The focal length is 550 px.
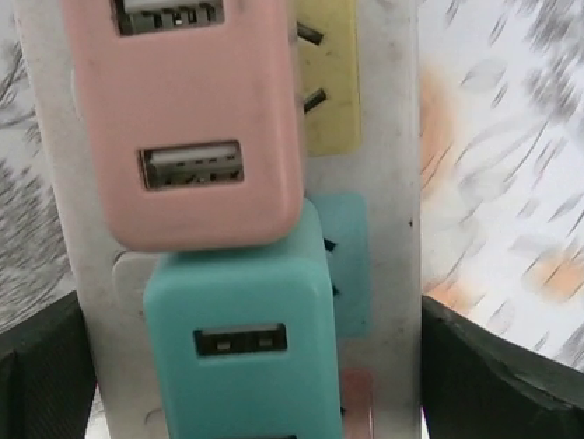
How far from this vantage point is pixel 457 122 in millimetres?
148

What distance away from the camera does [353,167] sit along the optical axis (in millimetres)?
111

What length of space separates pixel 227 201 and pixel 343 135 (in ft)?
0.120

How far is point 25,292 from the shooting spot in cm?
15.1

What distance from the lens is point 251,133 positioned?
0.260 feet

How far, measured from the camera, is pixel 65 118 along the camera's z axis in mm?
105

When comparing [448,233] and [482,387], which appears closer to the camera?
[482,387]

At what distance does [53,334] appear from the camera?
108 mm

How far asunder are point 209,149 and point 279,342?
0.108ft

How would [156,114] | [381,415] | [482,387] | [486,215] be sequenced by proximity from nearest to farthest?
[156,114]
[482,387]
[381,415]
[486,215]

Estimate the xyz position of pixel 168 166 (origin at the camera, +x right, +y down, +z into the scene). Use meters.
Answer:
(-0.019, -0.008, 0.082)

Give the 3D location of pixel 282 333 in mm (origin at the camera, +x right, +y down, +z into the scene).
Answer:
(-2, 18, 88)

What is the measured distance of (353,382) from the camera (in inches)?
4.95

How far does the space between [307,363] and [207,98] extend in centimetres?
4.4

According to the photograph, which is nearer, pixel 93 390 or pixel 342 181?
pixel 342 181

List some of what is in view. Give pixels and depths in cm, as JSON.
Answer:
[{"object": "white strip", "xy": [387, 107], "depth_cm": 10.9}, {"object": "pink plug", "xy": [178, 72], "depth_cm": 7.7}, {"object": "teal plug", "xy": [242, 375], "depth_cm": 8.8}]

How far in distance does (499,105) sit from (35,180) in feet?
0.406

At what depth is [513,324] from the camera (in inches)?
6.61
